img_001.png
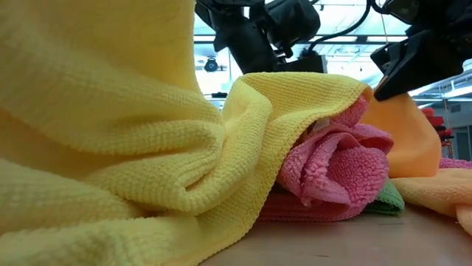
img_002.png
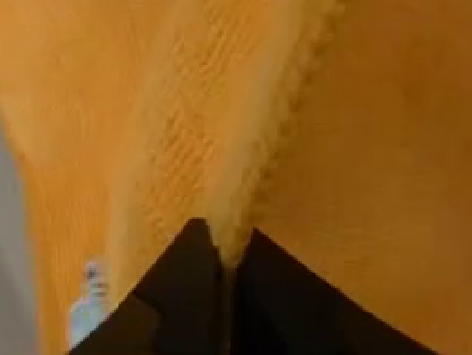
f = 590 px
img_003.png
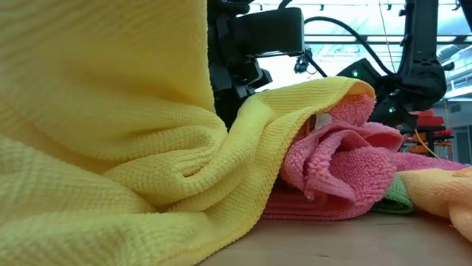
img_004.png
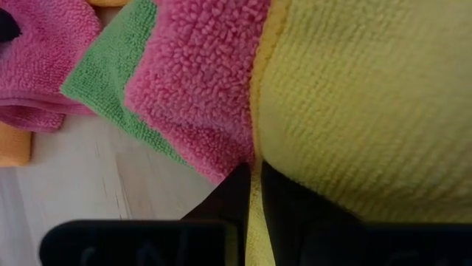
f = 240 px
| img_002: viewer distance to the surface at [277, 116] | 112 mm |
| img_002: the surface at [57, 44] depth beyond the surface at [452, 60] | 32 mm |
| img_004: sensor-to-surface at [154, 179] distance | 155 mm |
